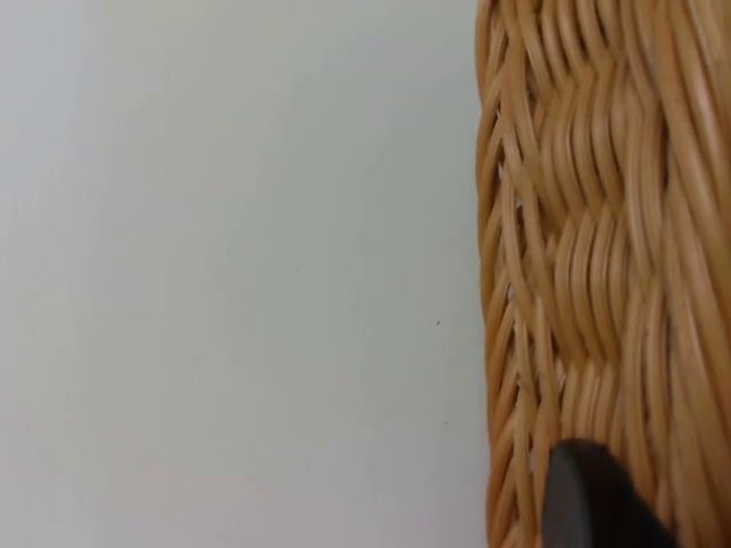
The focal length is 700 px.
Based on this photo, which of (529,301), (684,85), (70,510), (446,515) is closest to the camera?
(684,85)

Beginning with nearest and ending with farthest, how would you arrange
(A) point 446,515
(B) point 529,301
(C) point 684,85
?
(C) point 684,85, (B) point 529,301, (A) point 446,515

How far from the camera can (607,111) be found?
0.126 meters

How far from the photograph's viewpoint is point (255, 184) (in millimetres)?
207

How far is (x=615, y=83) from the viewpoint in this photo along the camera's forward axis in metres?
0.125

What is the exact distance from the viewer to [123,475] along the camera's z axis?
0.601ft

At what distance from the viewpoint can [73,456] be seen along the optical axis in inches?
7.03

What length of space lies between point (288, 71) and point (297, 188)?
3.7 cm

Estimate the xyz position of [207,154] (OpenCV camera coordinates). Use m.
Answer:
(-0.047, -0.038, 0.202)

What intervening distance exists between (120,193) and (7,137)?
0.098ft

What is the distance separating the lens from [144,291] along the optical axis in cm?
19.0

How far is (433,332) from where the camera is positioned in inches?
8.90

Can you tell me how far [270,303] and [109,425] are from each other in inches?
2.13

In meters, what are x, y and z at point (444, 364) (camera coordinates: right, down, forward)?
(0.024, 0.025, 0.227)

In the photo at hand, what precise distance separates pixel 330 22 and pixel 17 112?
0.316ft

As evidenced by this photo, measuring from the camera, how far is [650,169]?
10.8 cm

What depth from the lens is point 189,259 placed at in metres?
0.196

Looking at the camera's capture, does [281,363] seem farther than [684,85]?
Yes

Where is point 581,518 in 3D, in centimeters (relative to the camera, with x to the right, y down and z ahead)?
(2.9, 3.1, 9.6)

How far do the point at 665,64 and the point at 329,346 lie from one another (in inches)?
5.19

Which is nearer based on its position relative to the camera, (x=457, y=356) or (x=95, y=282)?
(x=95, y=282)

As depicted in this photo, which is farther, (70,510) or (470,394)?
(470,394)

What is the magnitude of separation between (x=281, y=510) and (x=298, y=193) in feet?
0.305
